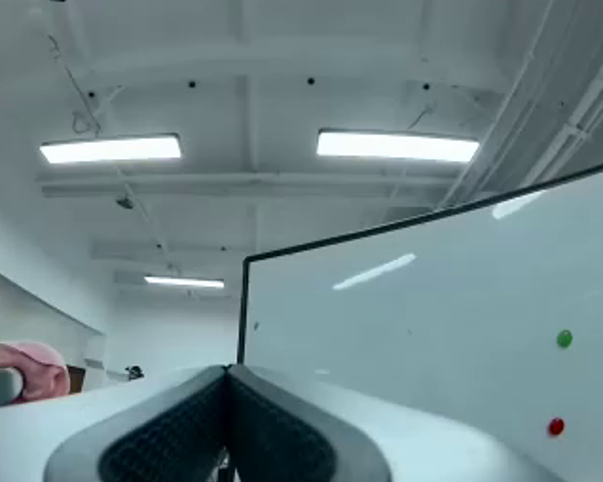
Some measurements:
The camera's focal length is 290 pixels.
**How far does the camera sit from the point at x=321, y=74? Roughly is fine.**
It's about 7 feet away.

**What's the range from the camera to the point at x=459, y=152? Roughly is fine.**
That's 6 feet.

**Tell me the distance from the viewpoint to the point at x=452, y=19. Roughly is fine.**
It's 6 feet away.

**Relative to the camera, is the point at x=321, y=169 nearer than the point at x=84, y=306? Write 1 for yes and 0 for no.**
1

